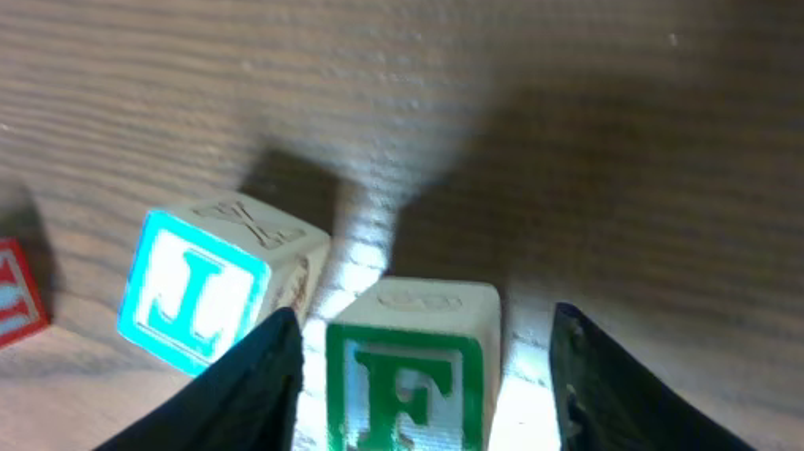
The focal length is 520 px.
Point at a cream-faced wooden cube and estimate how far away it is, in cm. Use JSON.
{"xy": [228, 260], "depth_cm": 10.1}
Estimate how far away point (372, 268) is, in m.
0.125
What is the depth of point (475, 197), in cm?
11.8
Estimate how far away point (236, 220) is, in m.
0.114
